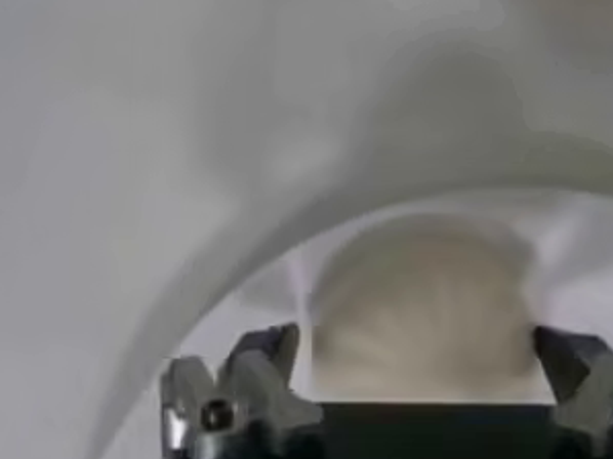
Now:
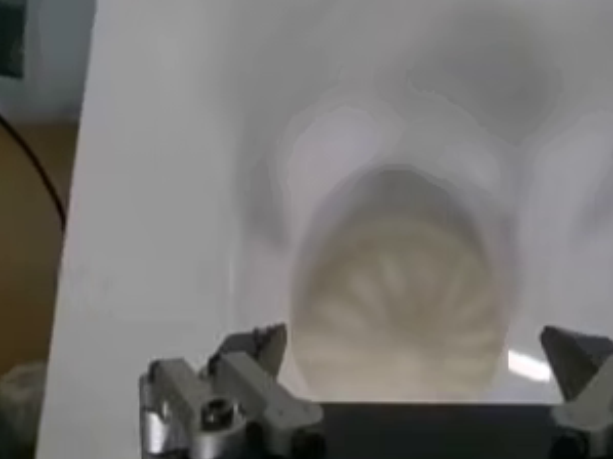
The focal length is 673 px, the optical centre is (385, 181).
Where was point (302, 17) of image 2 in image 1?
[135, 352]
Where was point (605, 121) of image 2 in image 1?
hidden
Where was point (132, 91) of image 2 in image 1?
out of view
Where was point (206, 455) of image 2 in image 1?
on the gripper
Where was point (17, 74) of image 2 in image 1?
out of view
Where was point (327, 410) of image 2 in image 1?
on the gripper
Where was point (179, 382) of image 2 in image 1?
on the gripper
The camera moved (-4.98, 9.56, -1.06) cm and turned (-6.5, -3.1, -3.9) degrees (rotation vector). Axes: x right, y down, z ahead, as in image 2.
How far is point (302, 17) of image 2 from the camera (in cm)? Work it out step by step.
In image 1: (135, 352)
Lens distortion: small
Without the rotation = (135, 352) rotated by (6.5, 3.1, 3.9) degrees = (172, 255)
Parallax in y = 255 - 17 = 238 px
Pixels from centre = 255 - 181 = 74 px
Depth = (focal length × move down - pixels from centre × move ahead) / parallax = (673 × 9.56 - 74 × (-1.06)) / 238 = (6433.88 - (-78.44)) / 238 = 6512.32 / 238 = 27.4 cm
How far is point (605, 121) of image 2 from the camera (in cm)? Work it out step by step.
In image 1: hidden, so can't triangulate
Depth by eye ≈ 26.3 cm
